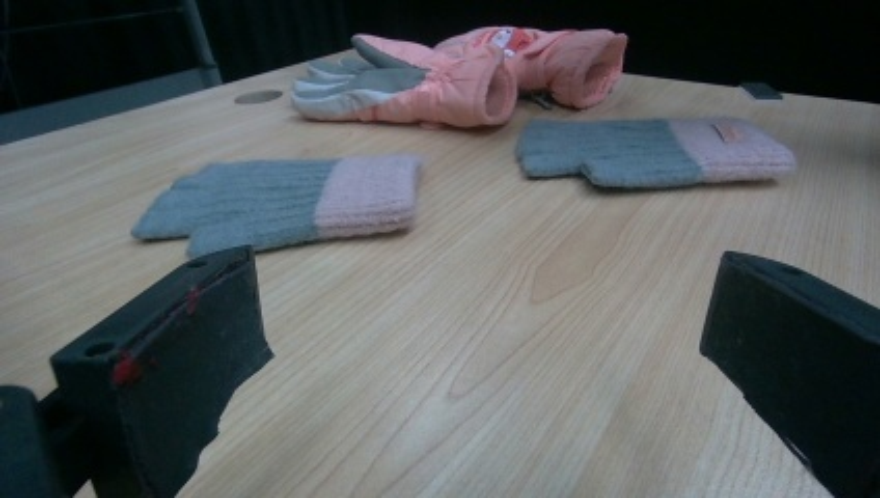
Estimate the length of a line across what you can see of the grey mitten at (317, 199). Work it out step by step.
Physical size ≈ 15.7 cm
Opposite edges: (142, 216), (415, 191)
Apparent size = √((415 - 142)² + (216 - 191)²) = 274 px
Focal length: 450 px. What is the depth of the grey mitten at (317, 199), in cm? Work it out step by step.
Depth = focal length × physical size / apparent size = 450 × 15.7 / 274 = 25.8 cm
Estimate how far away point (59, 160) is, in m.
0.355
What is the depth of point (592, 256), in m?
0.217
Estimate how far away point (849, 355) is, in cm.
6.3
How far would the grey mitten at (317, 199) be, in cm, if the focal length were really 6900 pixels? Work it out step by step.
Depth = focal length × physical size / apparent size = 6900 × 15.7 / 274 = 395.4 cm
